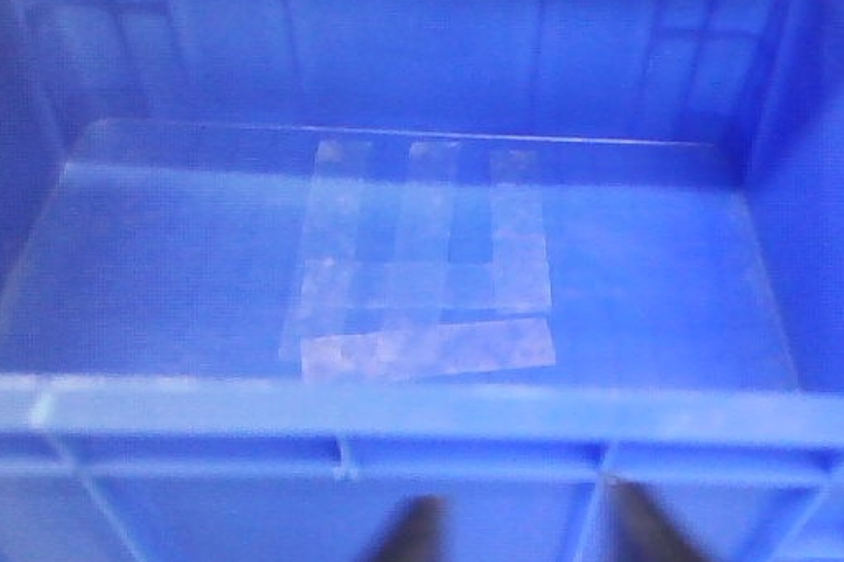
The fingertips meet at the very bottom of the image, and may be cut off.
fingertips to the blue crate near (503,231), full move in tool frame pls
Left: 6 mm, down: 33 mm and forward: 328 mm.
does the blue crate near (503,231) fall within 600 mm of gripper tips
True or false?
True.
